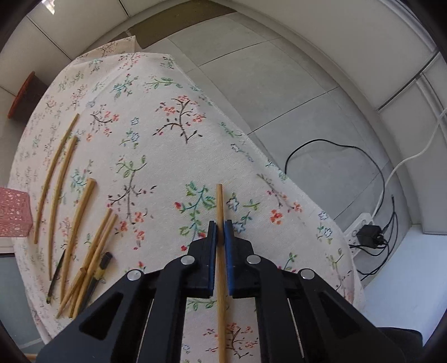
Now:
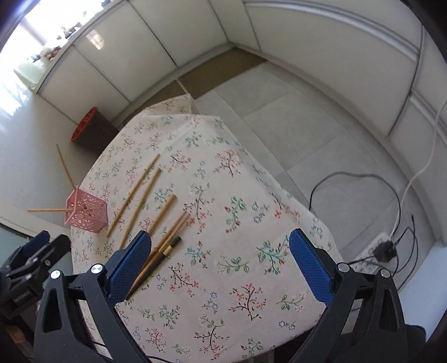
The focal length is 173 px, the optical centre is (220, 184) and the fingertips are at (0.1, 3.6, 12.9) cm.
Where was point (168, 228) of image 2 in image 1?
[92, 235]
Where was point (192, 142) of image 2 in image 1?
[124, 89]
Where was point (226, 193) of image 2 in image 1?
[177, 175]
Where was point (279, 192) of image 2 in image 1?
[268, 171]
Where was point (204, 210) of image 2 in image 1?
[141, 208]
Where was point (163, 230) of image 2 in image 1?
[87, 239]
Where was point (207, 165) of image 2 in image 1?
[142, 124]
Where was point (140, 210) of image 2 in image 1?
[57, 205]
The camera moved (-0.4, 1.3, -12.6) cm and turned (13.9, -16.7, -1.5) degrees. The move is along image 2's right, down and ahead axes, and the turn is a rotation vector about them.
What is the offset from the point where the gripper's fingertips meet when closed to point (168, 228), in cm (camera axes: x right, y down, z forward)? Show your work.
Same point in image 1: (92, 235)
Lens distortion: too large to triangulate
Estimated depth ~ 28.3 cm
Right of the camera ~ -9.1 cm
Down from the camera ~ 7.5 cm
Offset = (right, down, depth) - fingertips = (-9.1, 7.5, 28.3) - (0.1, 3.6, 12.9) = (-9.2, 3.9, 15.4) cm
Between the fingers? no
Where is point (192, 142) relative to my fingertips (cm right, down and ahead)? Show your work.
Same point in image 1: (124, 89)
Lens distortion: too large to triangulate
Estimated depth ~ 33.7 cm
Right of the camera ~ -5.6 cm
Down from the camera ~ -8.5 cm
Offset = (right, down, depth) - fingertips = (-5.6, -8.5, 33.7) - (0.1, 3.6, 12.9) = (-5.7, -12.1, 20.8) cm
Between the fingers? no
